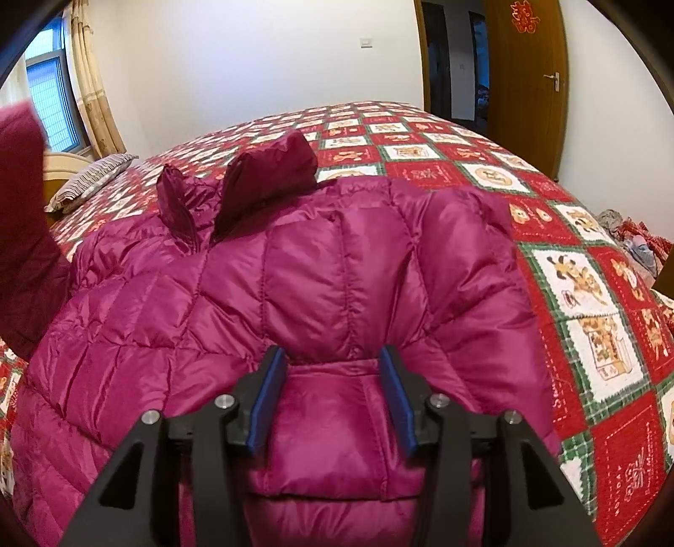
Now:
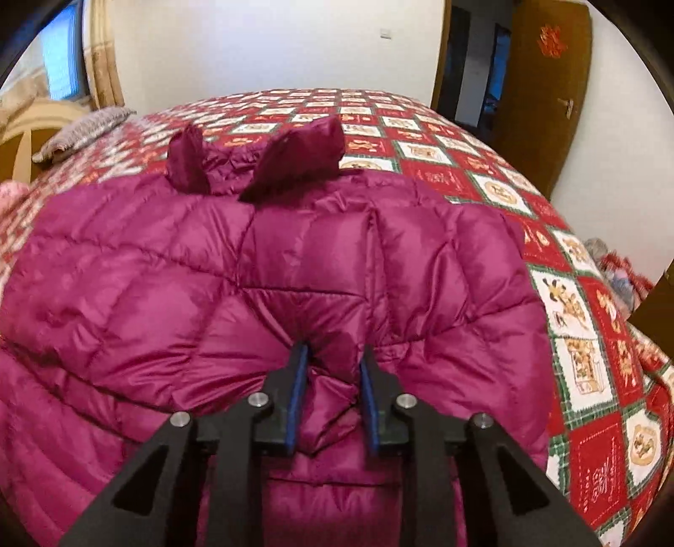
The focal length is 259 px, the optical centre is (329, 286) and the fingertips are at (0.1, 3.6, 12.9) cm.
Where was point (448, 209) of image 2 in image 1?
[420, 202]
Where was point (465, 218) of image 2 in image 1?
[430, 209]
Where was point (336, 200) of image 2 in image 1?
[306, 212]
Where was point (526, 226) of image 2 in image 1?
[524, 205]
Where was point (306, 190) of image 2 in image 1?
[278, 208]
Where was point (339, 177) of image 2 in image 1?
[314, 191]
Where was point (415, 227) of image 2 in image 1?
[376, 226]
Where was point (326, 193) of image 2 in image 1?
[296, 207]
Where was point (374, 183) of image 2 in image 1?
[346, 190]
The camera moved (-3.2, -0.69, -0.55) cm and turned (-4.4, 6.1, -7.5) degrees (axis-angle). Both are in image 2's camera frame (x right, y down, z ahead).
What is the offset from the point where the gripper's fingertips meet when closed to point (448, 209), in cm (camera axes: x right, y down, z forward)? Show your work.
In image 1: (420, 202)
Lens distortion: too large to triangulate
Estimated depth ~ 15.8 cm
Right of the camera ~ 8.2 cm
Down from the camera ~ -5.3 cm
From the fingertips = (right, down, depth) - fingertips = (8.2, -5.3, 15.8) - (0.1, 3.6, 12.9) = (8.1, -8.9, 2.9) cm
Would the fingertips close on that exact spot? no
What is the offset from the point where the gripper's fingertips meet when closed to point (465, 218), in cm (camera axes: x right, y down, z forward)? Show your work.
In image 1: (430, 209)
Lens distortion: too large to triangulate
Estimated depth ~ 14.6 cm
Right of the camera ~ 8.7 cm
Down from the camera ~ -4.4 cm
From the fingertips = (right, down, depth) - fingertips = (8.7, -4.4, 14.6) - (0.1, 3.6, 12.9) = (8.6, -8.0, 1.7) cm
Would the fingertips close on that exact spot? no
